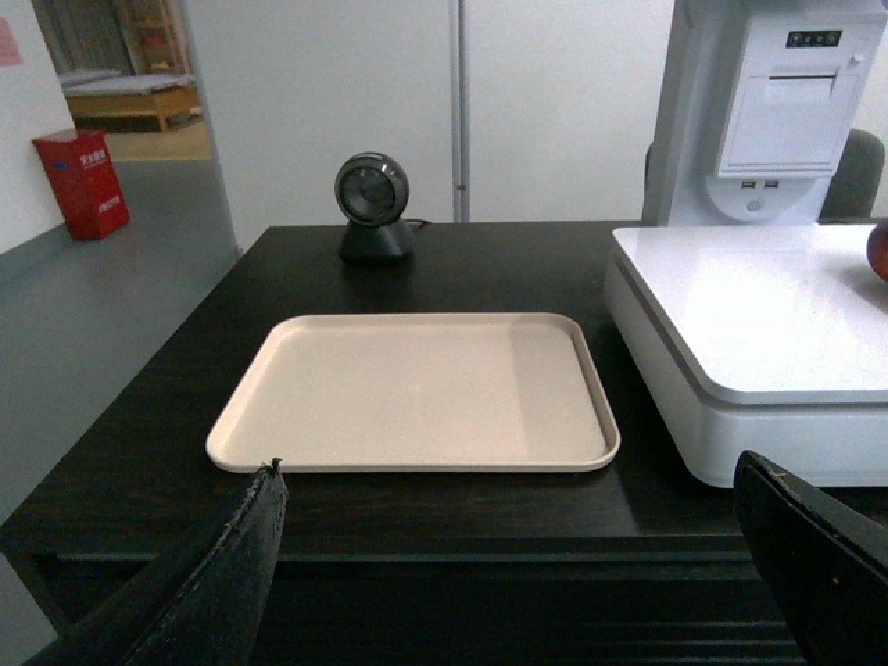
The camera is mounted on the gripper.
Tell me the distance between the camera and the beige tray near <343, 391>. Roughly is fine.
About 489 millimeters from the camera.

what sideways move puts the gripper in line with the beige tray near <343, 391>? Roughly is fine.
From here, 107 millimeters left.

